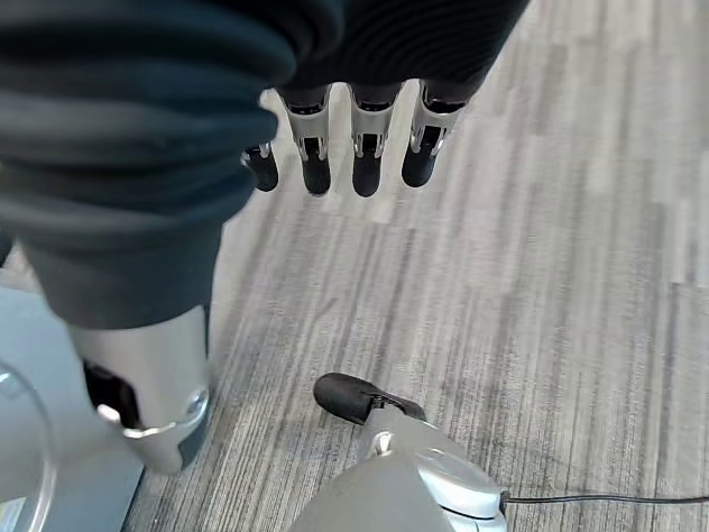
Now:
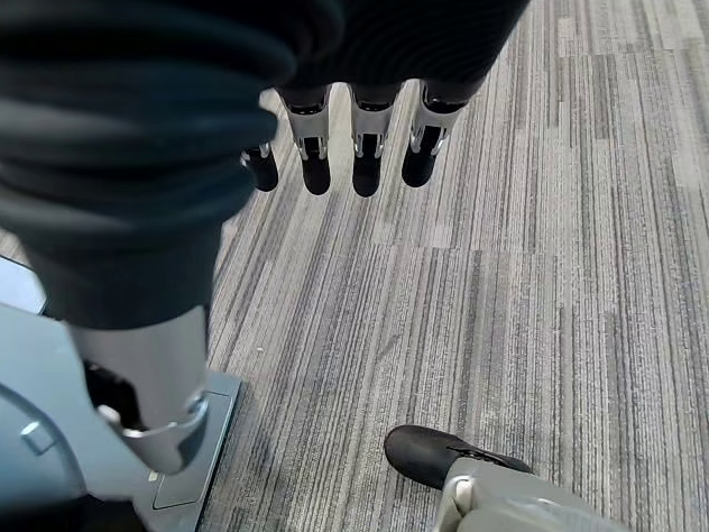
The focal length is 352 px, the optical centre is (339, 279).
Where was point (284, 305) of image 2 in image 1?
[235, 263]
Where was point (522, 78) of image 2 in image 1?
hidden
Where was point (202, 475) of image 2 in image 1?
hidden
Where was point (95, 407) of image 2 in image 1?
on the gripper
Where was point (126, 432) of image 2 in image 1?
on the gripper
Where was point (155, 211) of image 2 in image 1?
on the gripper
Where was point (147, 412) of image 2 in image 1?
on the gripper
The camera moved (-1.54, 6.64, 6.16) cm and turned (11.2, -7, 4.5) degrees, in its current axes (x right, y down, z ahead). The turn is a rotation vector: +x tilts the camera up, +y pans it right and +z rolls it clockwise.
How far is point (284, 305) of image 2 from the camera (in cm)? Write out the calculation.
In image 1: (235, 263)
Lens distortion: small
Corrected for the turn = (235, 263) rotated by (-11.2, 7, -4.5) degrees = (281, 338)
Disparity in y = 338 − 305 = 33 px
Pixels from centre = 338 − 279 = 59 px
Depth = (focal length × move down − pixels from centre × move ahead) / disparity = (352 × 6.64 − 59 × 6.16) / 33 = (2337.28 − 363.44) / 33 = 1973.84 / 33 = 59.8 cm
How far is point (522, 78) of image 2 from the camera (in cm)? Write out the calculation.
In image 1: hidden, so can't triangulate
Estimated depth ≈ 71.3 cm
